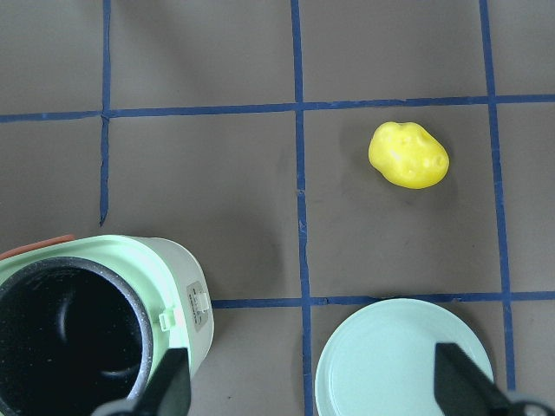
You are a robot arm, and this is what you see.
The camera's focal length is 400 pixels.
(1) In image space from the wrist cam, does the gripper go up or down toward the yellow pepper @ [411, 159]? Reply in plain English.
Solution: Up in the wrist-cam view.
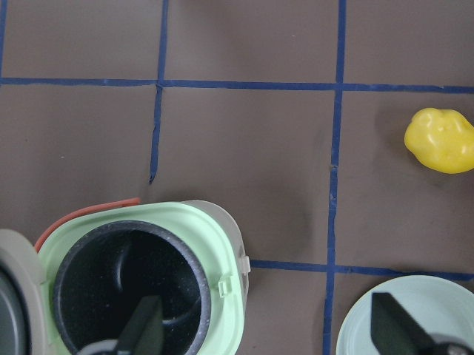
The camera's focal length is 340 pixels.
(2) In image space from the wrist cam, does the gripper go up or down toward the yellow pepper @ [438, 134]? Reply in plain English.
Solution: Up in the wrist-cam view.
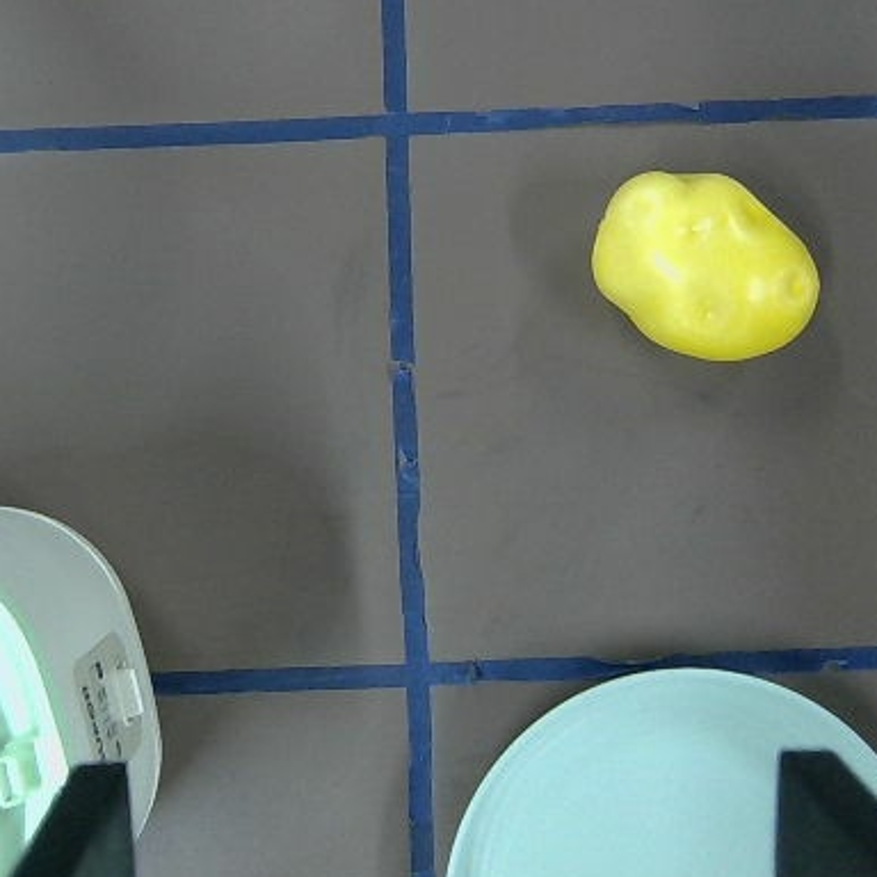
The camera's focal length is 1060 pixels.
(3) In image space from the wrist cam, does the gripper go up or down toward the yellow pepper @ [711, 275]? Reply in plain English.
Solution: Up in the wrist-cam view.
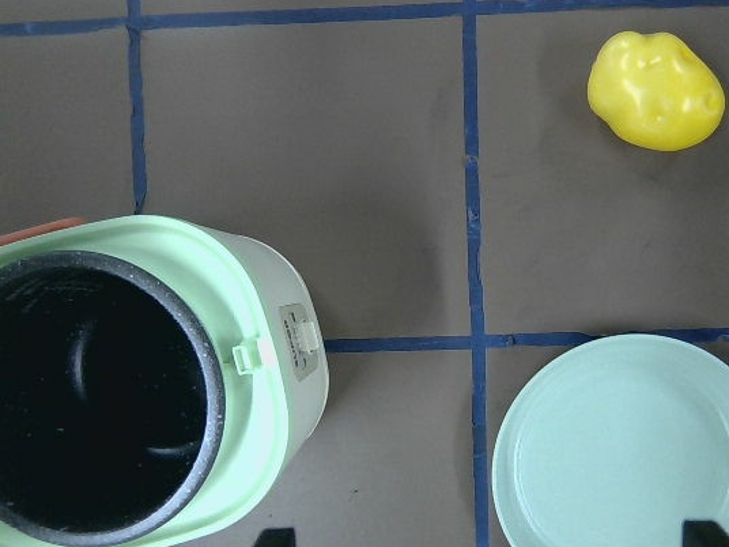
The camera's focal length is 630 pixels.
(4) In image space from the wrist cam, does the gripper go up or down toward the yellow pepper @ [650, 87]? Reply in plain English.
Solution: Up in the wrist-cam view.
